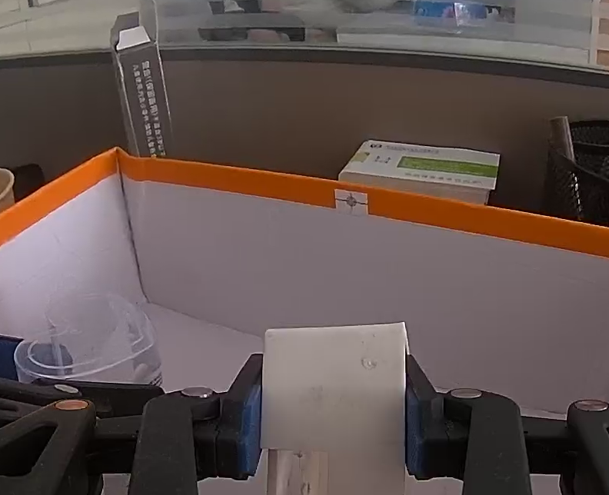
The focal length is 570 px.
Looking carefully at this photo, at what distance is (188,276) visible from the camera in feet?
1.024

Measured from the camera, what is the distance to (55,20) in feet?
1.424

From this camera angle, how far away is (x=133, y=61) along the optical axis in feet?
1.109

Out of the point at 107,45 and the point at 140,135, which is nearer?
the point at 140,135

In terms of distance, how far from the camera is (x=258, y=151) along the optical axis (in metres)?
0.416

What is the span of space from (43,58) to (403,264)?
0.384 meters

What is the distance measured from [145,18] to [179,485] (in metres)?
0.341

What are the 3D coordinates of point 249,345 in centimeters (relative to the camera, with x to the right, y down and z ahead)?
(-3.0, 5.3, 30.7)

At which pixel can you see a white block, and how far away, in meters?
(334, 381), 0.117 meters

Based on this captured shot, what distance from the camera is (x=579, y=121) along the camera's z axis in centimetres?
30.7

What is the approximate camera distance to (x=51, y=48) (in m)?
0.451

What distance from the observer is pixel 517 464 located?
7.1 cm

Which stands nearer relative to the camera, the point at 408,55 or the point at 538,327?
the point at 538,327

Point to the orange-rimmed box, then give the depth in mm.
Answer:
(502, 225), 213 mm

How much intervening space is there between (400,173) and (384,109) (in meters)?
0.055

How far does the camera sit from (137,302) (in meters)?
0.343

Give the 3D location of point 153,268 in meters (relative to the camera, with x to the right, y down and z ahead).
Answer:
(-0.088, 0.012, 0.326)

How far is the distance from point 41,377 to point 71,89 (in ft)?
1.170

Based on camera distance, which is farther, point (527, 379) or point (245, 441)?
point (527, 379)
